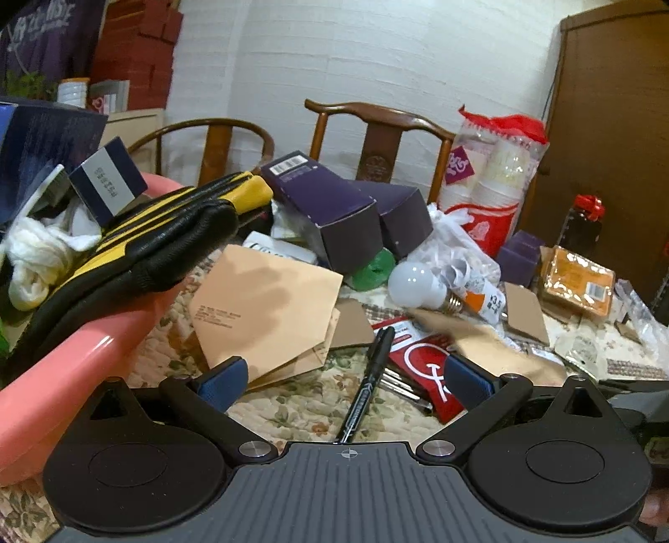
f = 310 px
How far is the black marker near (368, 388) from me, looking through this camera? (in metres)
0.199 meters
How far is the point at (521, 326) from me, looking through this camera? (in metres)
0.297 meters
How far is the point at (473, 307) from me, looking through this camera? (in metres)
0.299 meters
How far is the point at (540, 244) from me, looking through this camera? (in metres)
0.441 meters
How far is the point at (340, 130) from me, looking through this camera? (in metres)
1.176 meters
